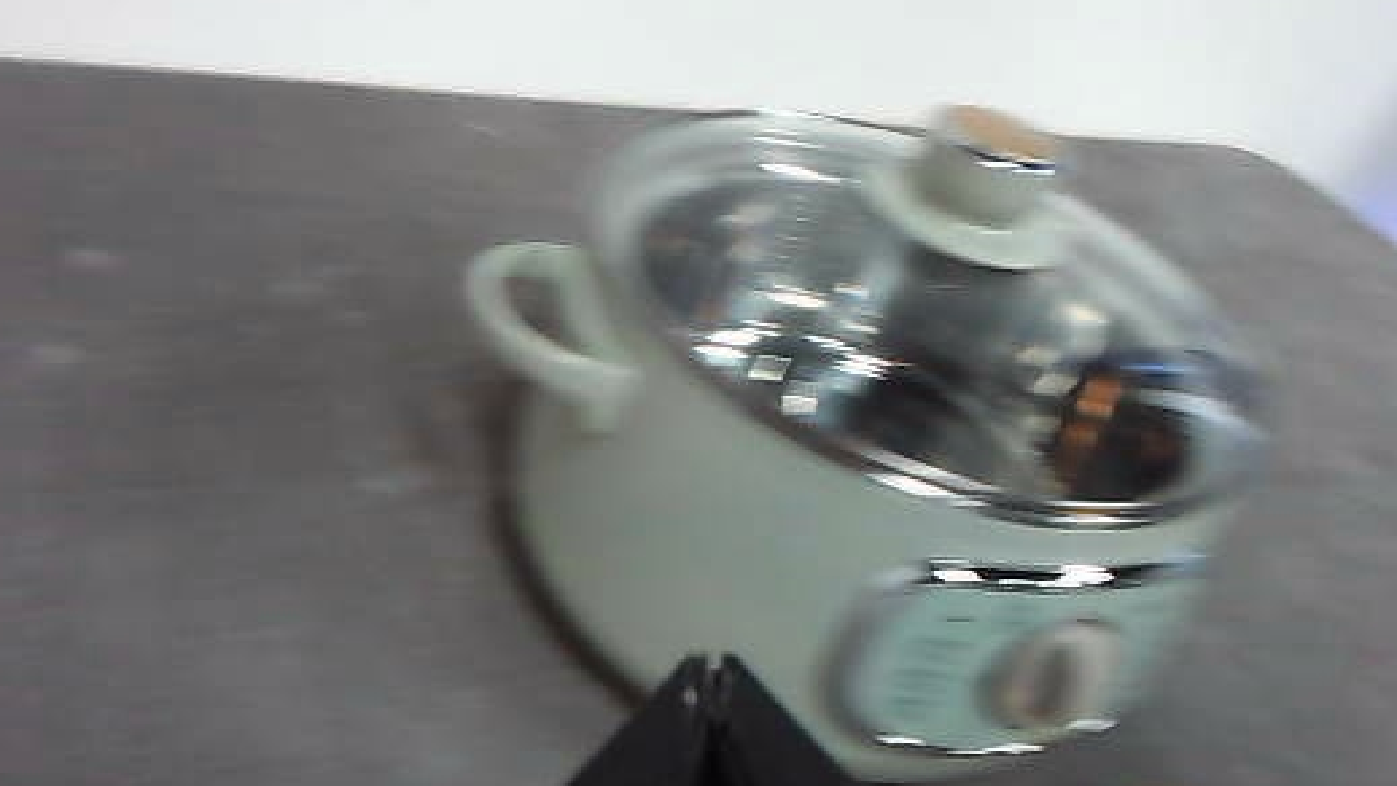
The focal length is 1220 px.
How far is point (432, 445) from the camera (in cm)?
49.7
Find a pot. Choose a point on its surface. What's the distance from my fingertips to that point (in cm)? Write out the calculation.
Where the fingertips would meet: pixel (708, 697), depth ≈ 13.3 cm
Pot: pixel (752, 423), depth ≈ 33.4 cm
Ahead = object depth - fingertip depth = 33.4 - 13.3 = 20.1 cm
Right of the fingertips ≈ 1.2 cm
Down from the fingertips ≈ -3.4 cm
Total distance = √(ahead² + right² + down²) = √(20.1² + 1.2² + (-3.4)²) = 20.4 cm
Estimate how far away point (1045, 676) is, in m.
0.350
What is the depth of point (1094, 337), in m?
0.473
